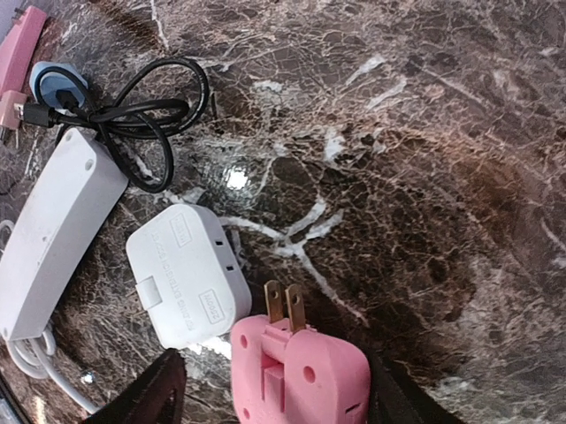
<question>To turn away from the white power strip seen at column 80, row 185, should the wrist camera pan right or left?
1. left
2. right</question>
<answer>2.</answer>
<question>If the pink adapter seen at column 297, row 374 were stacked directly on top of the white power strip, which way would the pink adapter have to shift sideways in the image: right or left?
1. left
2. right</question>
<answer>1.</answer>
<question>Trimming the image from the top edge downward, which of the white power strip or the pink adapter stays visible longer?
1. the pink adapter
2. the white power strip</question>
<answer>1.</answer>
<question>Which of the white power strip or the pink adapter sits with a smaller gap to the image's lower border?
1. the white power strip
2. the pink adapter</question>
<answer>2.</answer>
